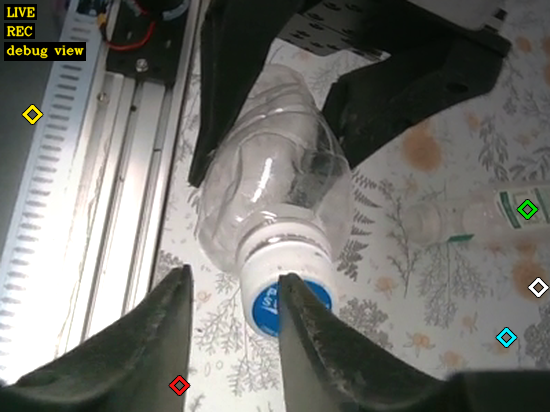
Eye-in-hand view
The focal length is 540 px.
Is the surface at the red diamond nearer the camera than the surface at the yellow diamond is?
yes
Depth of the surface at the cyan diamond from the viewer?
That's 54.7 cm.
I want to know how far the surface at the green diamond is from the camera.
Roughly 52.7 cm.
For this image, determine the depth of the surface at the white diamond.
The depth is 57.3 cm.
